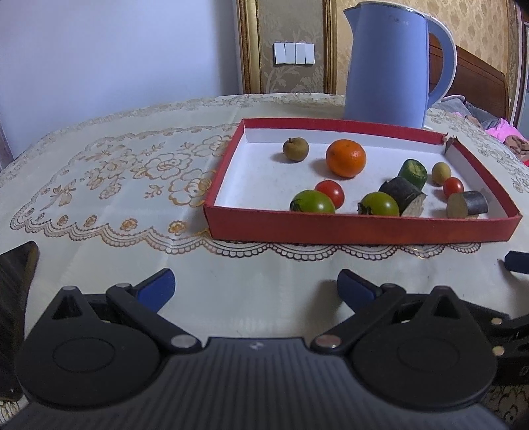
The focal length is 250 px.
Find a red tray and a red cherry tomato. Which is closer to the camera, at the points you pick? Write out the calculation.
Red tray: at (256, 182), depth ≈ 24.9 cm
Red cherry tomato: at (327, 187), depth ≈ 19.9 cm
Comparison: 19.9 < 24.9
Closer: red cherry tomato
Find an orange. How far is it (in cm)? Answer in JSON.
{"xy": [346, 160], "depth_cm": 23.1}
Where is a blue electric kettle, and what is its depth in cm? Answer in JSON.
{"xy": [388, 79], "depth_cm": 29.8}
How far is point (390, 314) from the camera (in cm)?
7.1
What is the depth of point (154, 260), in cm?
17.5
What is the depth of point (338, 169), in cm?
23.9
